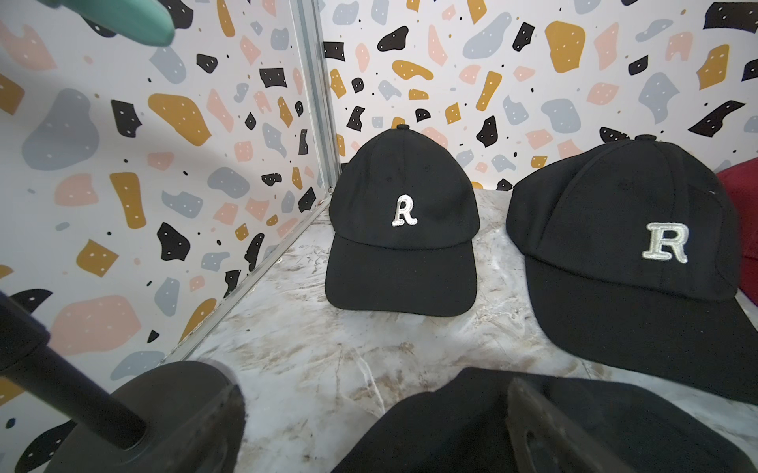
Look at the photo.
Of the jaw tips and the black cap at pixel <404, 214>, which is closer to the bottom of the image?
The jaw tips are nearer the bottom of the image than the black cap at pixel <404, 214>.

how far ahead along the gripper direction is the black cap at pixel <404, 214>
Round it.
That'd be 20 centimetres.

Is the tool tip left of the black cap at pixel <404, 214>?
yep

